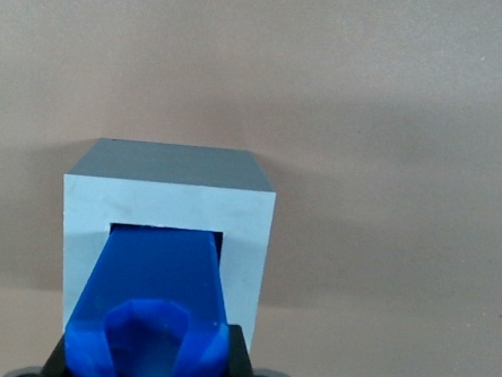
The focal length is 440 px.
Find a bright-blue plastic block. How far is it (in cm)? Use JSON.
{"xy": [146, 331], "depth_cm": 13.6}
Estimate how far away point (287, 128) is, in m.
0.256
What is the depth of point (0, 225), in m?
0.273
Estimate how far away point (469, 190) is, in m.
0.269
